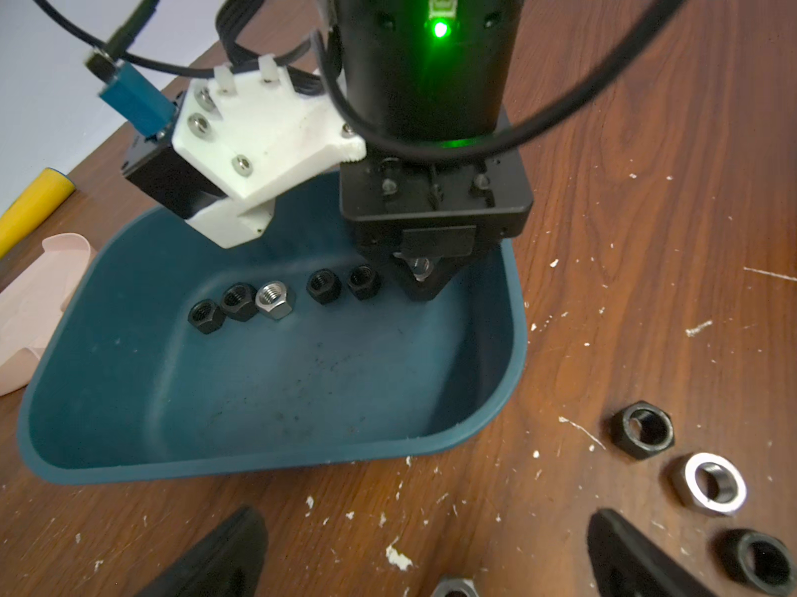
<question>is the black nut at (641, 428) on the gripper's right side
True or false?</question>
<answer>True.</answer>
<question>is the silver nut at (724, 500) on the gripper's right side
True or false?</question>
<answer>True.</answer>
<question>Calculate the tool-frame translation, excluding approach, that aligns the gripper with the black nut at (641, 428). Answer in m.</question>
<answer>Right: 0.115 m and down: 0.036 m.</answer>
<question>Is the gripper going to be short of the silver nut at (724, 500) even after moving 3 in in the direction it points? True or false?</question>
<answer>False.</answer>
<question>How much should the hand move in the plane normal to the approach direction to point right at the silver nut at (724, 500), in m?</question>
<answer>Right: 0.137 m and down: 0.046 m.</answer>
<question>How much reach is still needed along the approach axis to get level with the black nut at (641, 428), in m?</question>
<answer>0.072 m.</answer>
